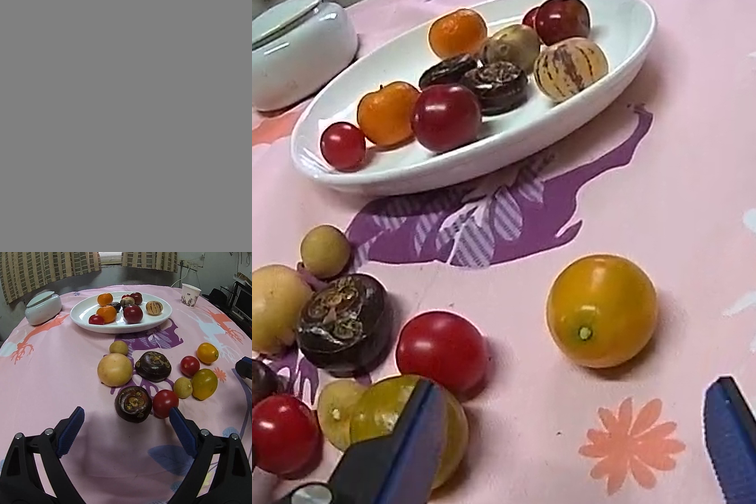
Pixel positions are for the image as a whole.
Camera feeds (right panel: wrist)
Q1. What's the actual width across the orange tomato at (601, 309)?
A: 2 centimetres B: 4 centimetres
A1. B

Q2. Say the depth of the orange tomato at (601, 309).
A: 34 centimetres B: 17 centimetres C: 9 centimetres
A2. B

